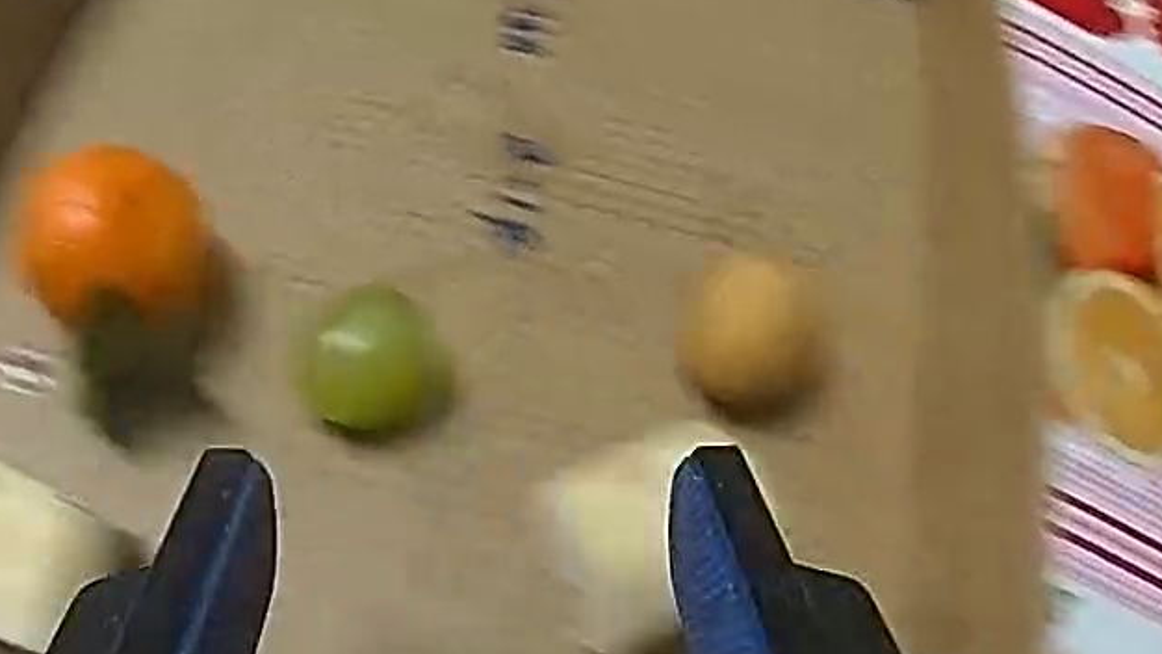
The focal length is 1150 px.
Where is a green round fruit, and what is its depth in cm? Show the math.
Pixel: (370, 359)
Endpoints: (306, 411), (437, 331)
Span in the image = sqrt((437 - 306)^2 + (411 - 331)^2) = 153 px
Real span: about 2.6 cm
Depth = focal length * real span / span in the image = 1150 * 2.6 / 153 = 19.5 cm
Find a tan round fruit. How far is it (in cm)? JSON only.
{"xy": [750, 335], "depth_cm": 19.7}
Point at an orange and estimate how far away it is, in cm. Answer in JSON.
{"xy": [114, 233], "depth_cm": 18.1}
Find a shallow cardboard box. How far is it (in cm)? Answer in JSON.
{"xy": [982, 155], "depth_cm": 22.2}
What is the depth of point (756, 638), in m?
0.087
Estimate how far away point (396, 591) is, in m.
0.184
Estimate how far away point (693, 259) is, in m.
0.226
